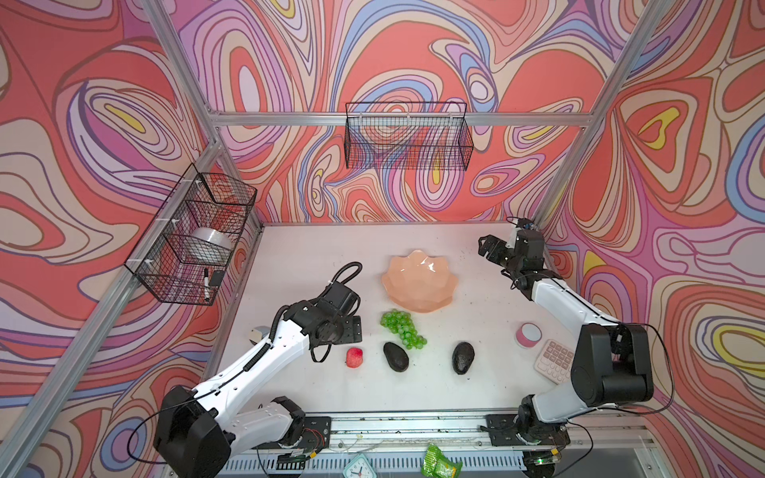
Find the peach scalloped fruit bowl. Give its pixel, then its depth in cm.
(421, 283), 103.3 cm
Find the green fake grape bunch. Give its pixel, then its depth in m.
(401, 323), 0.900 m
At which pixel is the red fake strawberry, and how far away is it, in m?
(353, 359), 0.825 m
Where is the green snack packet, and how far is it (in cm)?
(435, 464), 70.1 cm
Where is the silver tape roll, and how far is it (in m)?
(211, 244), 0.710 m
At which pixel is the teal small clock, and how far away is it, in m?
(360, 466), 0.685 m
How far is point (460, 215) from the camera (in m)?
1.24
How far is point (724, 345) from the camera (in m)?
0.58
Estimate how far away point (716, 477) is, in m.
0.60
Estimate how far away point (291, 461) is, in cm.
72.2
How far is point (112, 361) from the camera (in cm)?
59.7
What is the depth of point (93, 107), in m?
0.56
